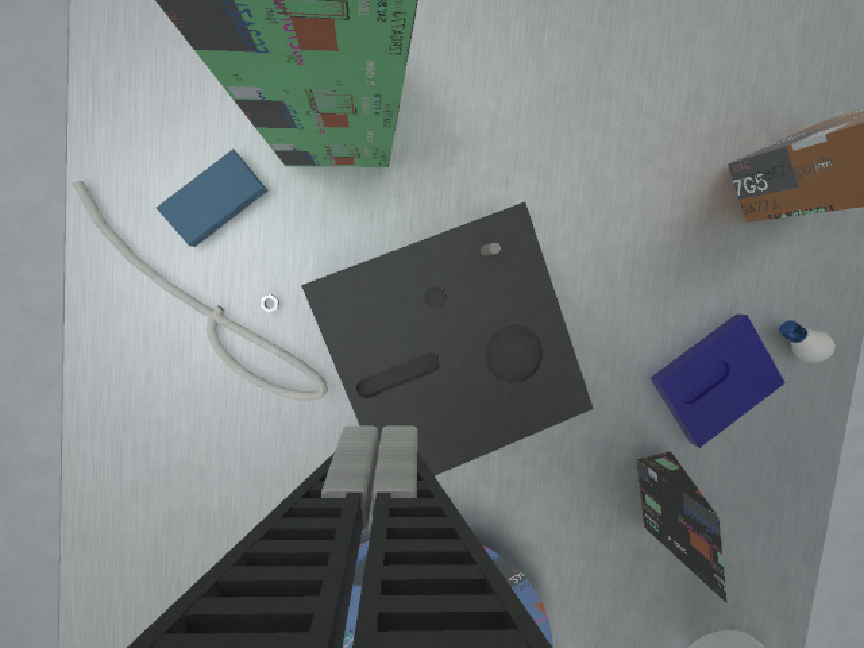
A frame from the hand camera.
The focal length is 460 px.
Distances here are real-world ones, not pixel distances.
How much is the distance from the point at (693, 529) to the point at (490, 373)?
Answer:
About 0.16 m.
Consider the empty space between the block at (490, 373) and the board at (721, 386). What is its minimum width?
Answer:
About 0.06 m.
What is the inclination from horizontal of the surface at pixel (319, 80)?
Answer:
About 90°.
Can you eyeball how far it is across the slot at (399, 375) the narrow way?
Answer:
About 0.01 m.
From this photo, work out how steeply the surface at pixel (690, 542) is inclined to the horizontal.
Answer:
About 90°.
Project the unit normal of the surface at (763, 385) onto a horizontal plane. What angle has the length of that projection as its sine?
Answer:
About 0°.
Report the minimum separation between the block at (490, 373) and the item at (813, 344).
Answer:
About 0.16 m.
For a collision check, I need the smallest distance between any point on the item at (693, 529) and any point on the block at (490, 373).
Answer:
About 0.08 m.
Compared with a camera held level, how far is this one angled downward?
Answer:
About 80°.
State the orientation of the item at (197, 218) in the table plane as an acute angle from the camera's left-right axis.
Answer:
About 38°.
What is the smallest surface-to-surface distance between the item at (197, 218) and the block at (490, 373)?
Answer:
About 0.06 m.
